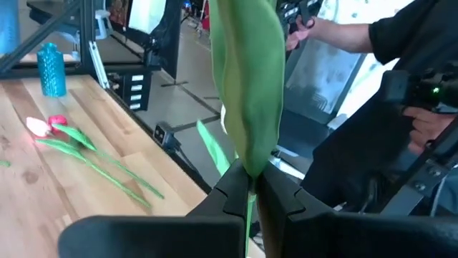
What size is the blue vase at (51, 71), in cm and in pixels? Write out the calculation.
Real size ≈ 13.9 cm
Edge pixels: (49, 43), (53, 97)
Size in the image = √((53 − 49)² + (97 − 43)²) = 54 px
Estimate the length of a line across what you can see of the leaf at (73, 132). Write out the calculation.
Real size ≈ 9.6 cm
Edge pixels: (59, 124), (95, 146)
Size in the image = √((95 − 59)² + (146 − 124)²) = 42 px
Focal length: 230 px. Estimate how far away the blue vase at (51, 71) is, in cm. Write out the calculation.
Depth = focal length × real size / size in the image = 230 × 13.9 / 54 = 59.2 cm
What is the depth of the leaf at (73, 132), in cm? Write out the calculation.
Depth = focal length × real size / size in the image = 230 × 9.6 / 42 = 52.6 cm
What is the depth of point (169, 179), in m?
0.501
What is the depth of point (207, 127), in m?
2.282
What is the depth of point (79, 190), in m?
0.419
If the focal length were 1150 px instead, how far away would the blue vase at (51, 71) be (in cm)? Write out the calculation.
Depth = focal length × real size / size in the image = 1150 × 13.9 / 54 = 296.0 cm
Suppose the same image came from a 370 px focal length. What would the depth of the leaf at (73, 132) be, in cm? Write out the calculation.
Depth = focal length × real size / size in the image = 370 × 9.6 / 42 = 84.6 cm
